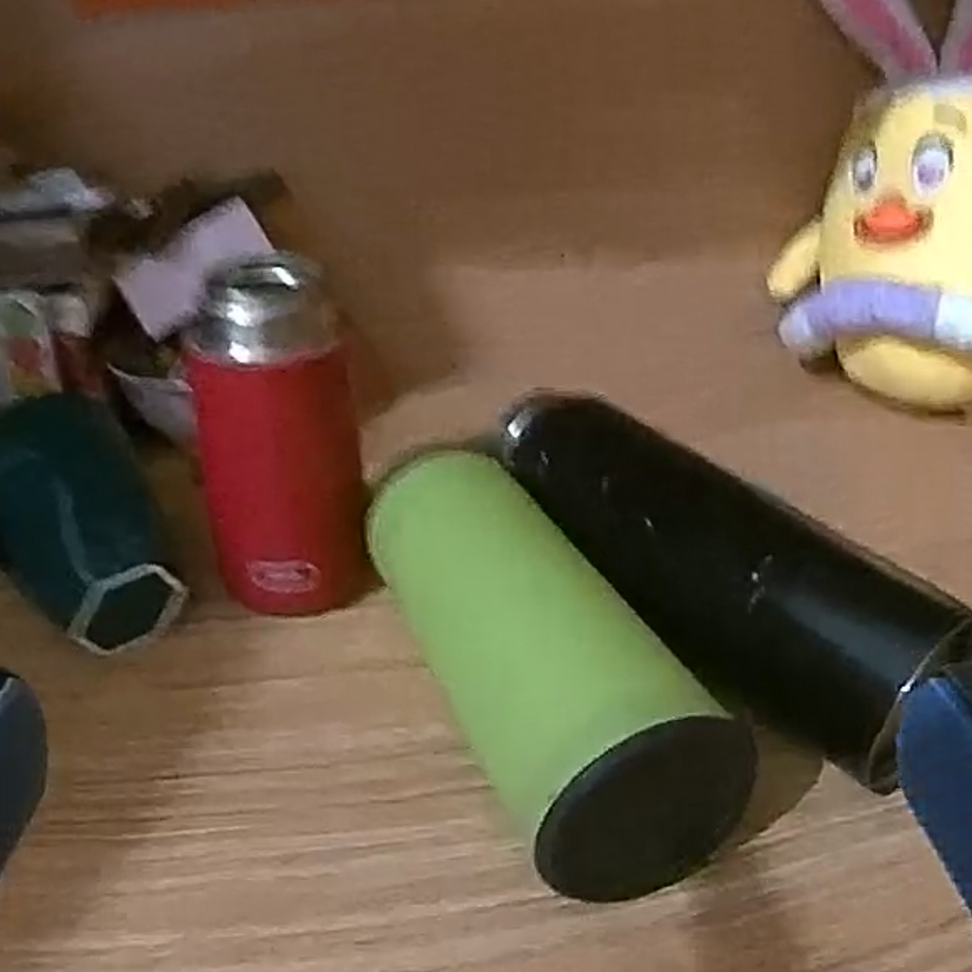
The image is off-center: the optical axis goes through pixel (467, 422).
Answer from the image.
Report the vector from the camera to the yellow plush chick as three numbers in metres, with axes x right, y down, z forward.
[0.234, -0.078, 0.460]
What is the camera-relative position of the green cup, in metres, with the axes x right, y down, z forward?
[0.032, 0.088, 0.234]
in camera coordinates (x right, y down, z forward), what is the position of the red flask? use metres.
[-0.070, -0.012, 0.340]
